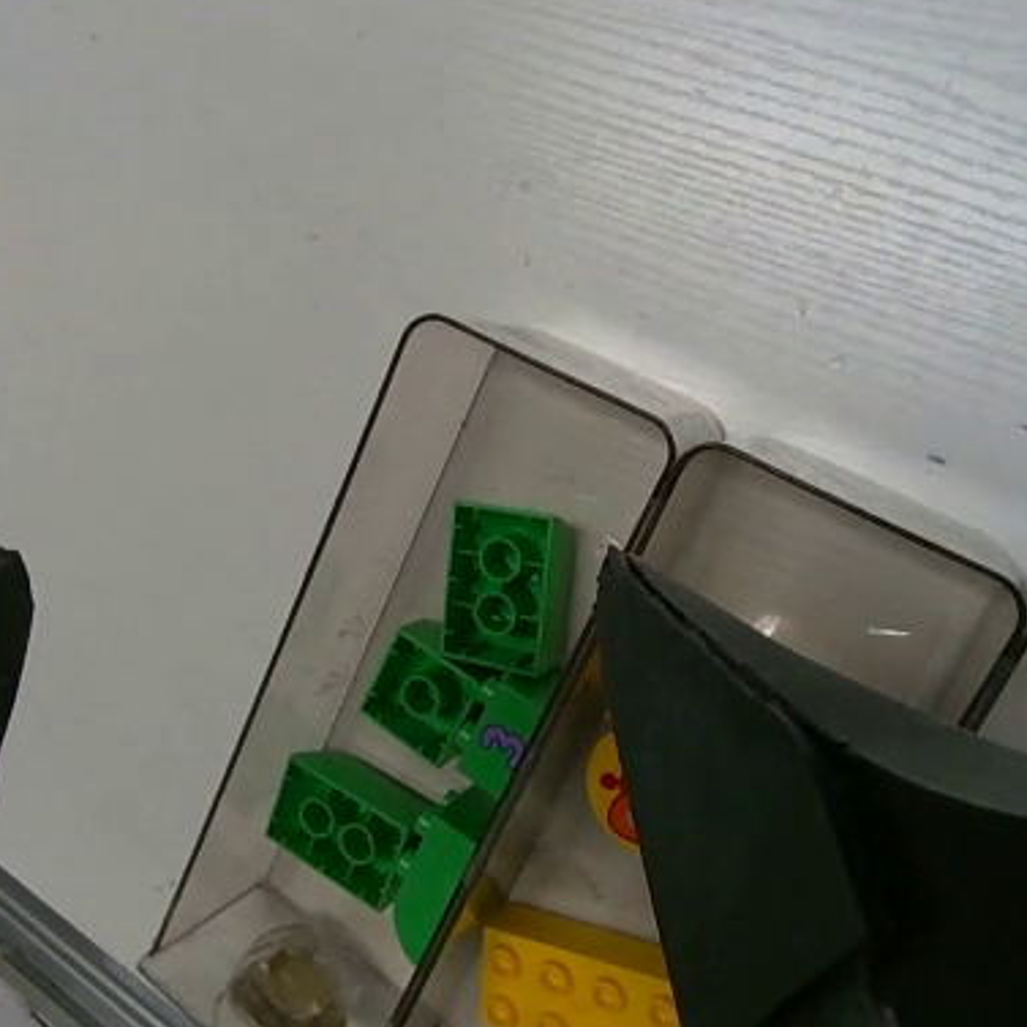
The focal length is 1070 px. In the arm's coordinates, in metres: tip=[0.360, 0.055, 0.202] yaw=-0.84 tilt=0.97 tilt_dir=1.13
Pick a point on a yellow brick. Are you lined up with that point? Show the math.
Yellow brick: pixel (578, 987)
Going straight down, the gripper lands at: (649, 506)
Offset right in the image ≈ -0.014 m
Offset up in the image ≈ -0.140 m
Image right, in the arm's axes = (cos(yaw), sin(yaw)) = (cos(-0.84), sin(-0.84)) = (0.667, -0.745)
Image up, in the arm's axes = (-sin(yaw), cos(yaw)) = (0.745, 0.667)
Move = offset right × image right + offset up × image up = -0.014 × (0.667, -0.745) + (-0.140) × (0.745, 0.667) = (-0.114, -0.083) m
Goal = tip + move = (0.360, 0.055) + (-0.114, -0.083) = (0.246, -0.028) m
Distance to move = √((-0.114)² + (-0.083)²) = 0.141 m
Lined up (within 0.02 m)? 0.141 ≥ 0.02, so no
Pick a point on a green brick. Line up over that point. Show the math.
Green brick: pixel (505, 619)
Going straight down, the gripper lands at: (649, 506)
Offset right in the image ≈ -0.038 m
Offset up in the image ≈ -0.035 m
Image right, in the arm's axes = (cos(yaw), sin(yaw)) = (cos(-0.84), sin(-0.84)) = (0.667, -0.745)
Image up, in the arm's axes = (-sin(yaw), cos(yaw)) = (0.745, 0.667)
Move = offset right × image right + offset up × image up = -0.038 × (0.667, -0.745) + (-0.035) × (0.745, 0.667) = (-0.051, 0.005) m
Goal = tip + move = (0.360, 0.055) + (-0.051, 0.005) = (0.309, 0.060) m
Distance to move = √((-0.051)² + 0.005²) = 0.051 m
Lined up before moving (within 0.02 m)? 0.051 ≥ 0.02, so no
